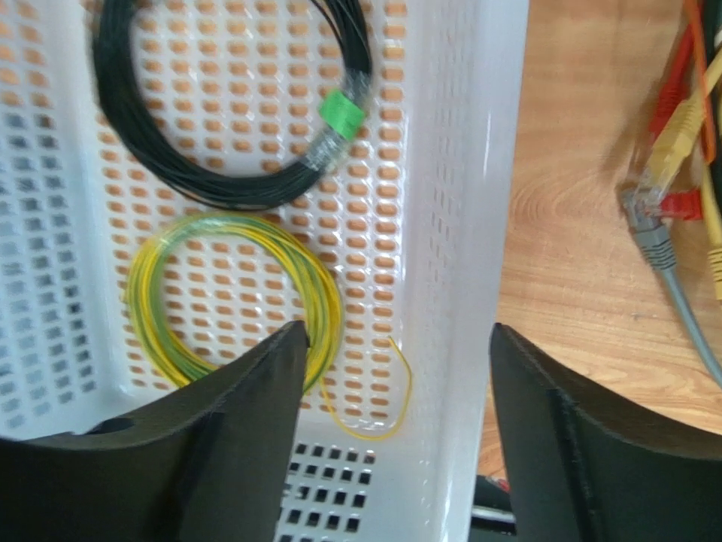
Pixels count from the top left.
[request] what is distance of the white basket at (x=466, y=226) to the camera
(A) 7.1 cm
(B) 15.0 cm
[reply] B
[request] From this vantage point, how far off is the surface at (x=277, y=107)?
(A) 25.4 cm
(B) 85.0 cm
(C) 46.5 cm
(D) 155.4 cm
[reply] A
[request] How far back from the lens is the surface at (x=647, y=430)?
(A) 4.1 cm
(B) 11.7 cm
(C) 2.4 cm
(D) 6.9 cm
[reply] D
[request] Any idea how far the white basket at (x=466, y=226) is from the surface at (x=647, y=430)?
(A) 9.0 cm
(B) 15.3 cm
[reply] A
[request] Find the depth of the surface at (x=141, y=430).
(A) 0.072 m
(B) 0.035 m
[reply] A
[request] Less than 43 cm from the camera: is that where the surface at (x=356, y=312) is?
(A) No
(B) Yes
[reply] B
